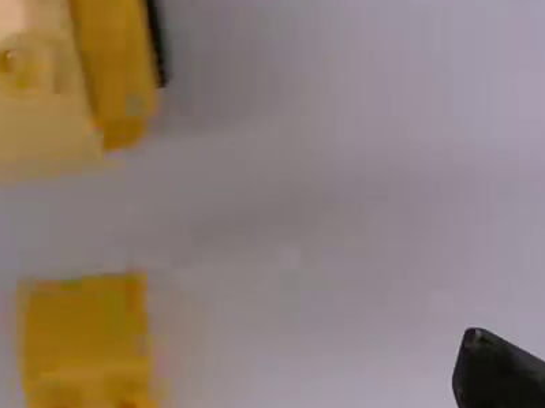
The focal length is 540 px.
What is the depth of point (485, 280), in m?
0.145
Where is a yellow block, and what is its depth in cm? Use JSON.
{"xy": [86, 378], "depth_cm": 11.5}
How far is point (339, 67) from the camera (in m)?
0.117
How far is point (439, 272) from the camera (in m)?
0.142
